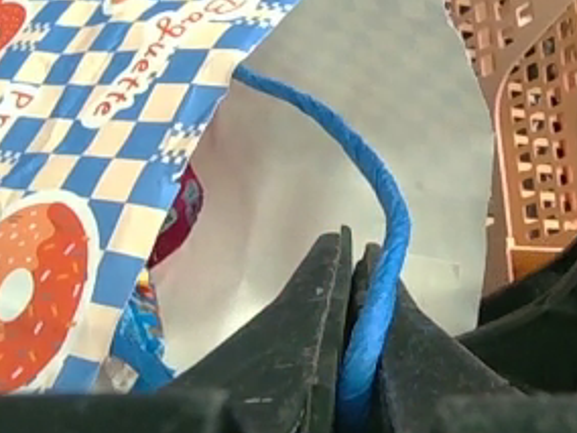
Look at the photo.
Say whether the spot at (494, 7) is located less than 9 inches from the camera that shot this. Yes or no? no
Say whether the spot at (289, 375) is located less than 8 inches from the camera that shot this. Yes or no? yes
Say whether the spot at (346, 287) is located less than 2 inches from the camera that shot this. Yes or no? no
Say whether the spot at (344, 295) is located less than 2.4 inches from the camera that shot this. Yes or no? no
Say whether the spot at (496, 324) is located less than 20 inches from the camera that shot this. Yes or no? yes
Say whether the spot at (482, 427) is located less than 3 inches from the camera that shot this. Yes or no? yes
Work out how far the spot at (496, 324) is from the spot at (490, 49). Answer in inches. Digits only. 10.4
